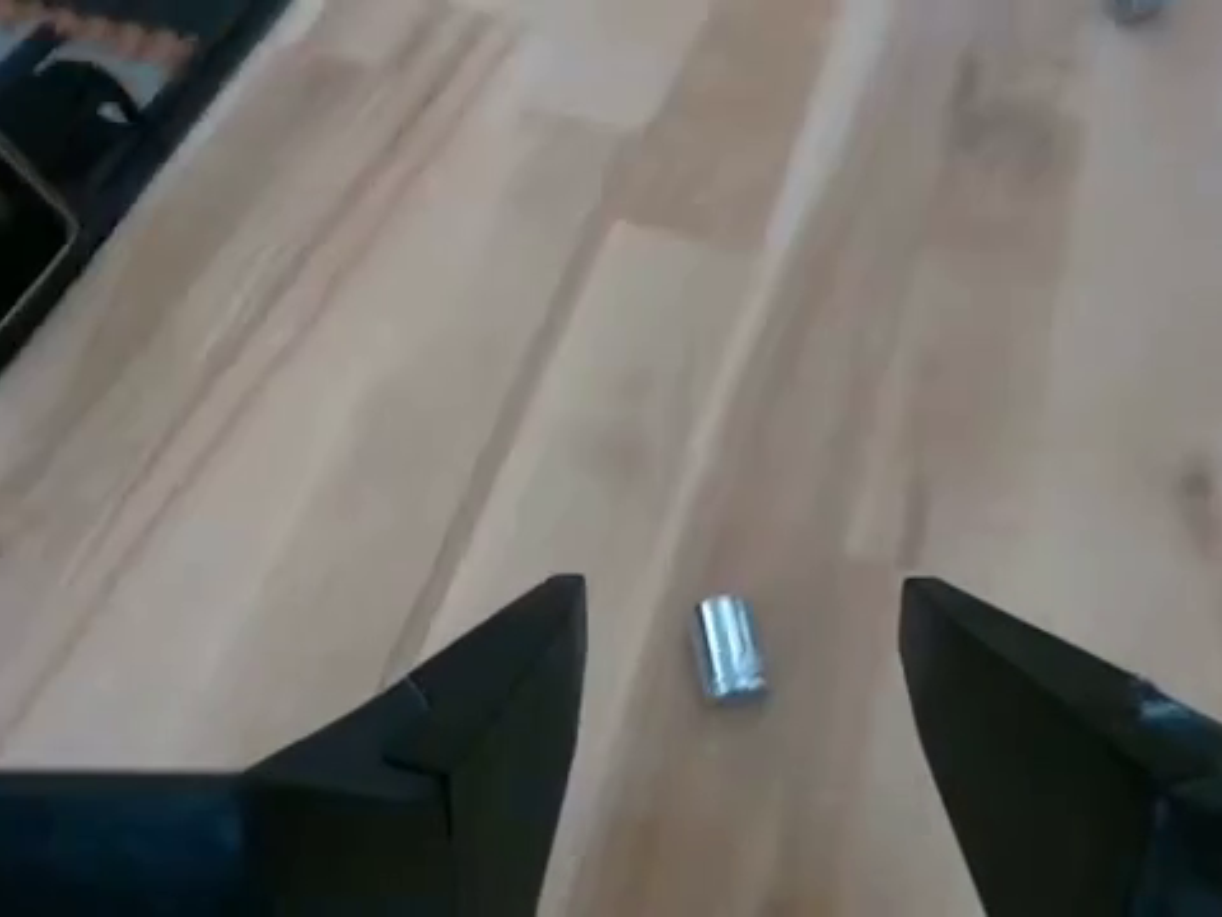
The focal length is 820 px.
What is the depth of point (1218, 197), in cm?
25.0
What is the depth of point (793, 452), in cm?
21.2
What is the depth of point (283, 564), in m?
0.196
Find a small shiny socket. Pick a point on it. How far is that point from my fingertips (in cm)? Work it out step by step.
Where the fingertips would meet: pixel (751, 604), depth ≈ 10.9 cm
Small shiny socket: pixel (726, 627), depth ≈ 18.9 cm
Ahead = object depth − fingertip depth = 18.9 − 10.9 = 8.0 cm
Right of the fingertips ≈ 0.2 cm
Down from the fingertips ≈ 1.9 cm
Straight-line distance = √(ahead² + right² + down²) = √(8.0² + 0.2² + 1.9²) = 8.2 cm
